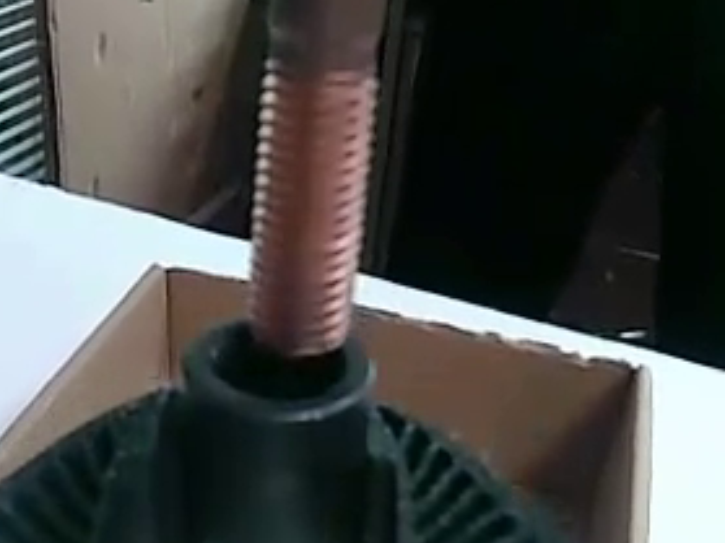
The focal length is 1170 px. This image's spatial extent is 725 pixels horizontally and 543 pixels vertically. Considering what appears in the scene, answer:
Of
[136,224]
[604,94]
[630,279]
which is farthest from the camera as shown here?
[630,279]

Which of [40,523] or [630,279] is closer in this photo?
[40,523]

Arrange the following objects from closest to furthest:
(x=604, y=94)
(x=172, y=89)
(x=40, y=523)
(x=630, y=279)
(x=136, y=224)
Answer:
(x=40, y=523) → (x=136, y=224) → (x=604, y=94) → (x=630, y=279) → (x=172, y=89)

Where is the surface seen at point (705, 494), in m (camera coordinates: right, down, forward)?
(0.111, 0.072, 0.387)

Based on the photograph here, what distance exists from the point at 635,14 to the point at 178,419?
0.781 metres

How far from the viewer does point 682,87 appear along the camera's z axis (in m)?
0.872

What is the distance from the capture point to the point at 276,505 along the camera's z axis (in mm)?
122

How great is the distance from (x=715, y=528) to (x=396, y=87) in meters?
0.793

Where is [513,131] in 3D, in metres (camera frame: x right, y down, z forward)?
(0.119, -0.111, 0.930)

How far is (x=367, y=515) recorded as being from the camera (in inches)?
5.04

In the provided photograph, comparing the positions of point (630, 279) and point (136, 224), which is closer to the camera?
point (136, 224)

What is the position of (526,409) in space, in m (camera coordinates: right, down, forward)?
(0.049, 0.041, 0.355)

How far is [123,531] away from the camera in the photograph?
0.113 m

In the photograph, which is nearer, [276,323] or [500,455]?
[276,323]

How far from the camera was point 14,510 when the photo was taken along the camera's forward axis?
10.7cm

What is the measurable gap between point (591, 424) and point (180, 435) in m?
0.243

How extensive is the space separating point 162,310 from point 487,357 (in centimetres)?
10.4

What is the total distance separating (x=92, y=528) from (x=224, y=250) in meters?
0.398

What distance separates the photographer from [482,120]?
0.938 metres

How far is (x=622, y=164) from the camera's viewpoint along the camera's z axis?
96.8 cm

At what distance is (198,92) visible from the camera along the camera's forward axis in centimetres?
140.9

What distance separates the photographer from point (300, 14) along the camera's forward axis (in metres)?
0.106

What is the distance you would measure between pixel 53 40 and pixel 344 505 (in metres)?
1.054
